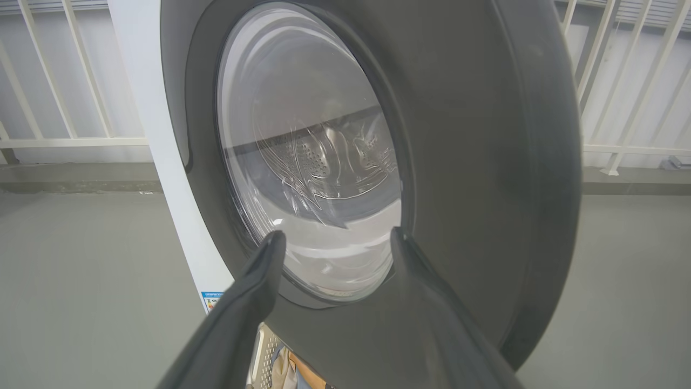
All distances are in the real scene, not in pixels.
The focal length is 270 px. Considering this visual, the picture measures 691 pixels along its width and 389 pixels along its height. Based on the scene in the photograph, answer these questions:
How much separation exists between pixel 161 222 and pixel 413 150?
119.7cm

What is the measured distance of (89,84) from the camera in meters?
1.053

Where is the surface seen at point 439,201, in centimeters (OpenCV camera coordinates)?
(4.5, 0.6, 12.5)

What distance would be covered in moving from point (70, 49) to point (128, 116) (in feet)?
1.026

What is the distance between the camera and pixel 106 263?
0.821 metres

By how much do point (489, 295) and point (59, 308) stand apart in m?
1.018

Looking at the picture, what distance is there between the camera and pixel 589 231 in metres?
1.014

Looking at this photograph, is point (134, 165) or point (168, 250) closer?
point (168, 250)

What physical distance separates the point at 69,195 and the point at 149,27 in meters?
1.401

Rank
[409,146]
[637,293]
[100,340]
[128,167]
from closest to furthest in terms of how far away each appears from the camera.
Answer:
1. [409,146]
2. [100,340]
3. [637,293]
4. [128,167]

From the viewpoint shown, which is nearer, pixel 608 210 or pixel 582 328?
pixel 582 328

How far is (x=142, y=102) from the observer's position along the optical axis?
1.248ft

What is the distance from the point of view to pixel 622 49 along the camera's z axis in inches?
40.17

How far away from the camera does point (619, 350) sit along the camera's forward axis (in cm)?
57.5

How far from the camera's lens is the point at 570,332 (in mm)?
625

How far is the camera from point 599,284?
76.3cm

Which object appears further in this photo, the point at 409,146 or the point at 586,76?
the point at 586,76

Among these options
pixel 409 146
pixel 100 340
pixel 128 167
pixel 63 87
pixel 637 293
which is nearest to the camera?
pixel 409 146

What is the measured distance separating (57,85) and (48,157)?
0.424m

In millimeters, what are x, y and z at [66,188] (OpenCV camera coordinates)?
(-1297, 1, 1189)

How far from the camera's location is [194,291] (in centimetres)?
72.8

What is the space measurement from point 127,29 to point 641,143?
188.6 centimetres

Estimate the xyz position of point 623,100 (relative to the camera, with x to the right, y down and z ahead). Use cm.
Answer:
(124.1, -39.0, 111.5)
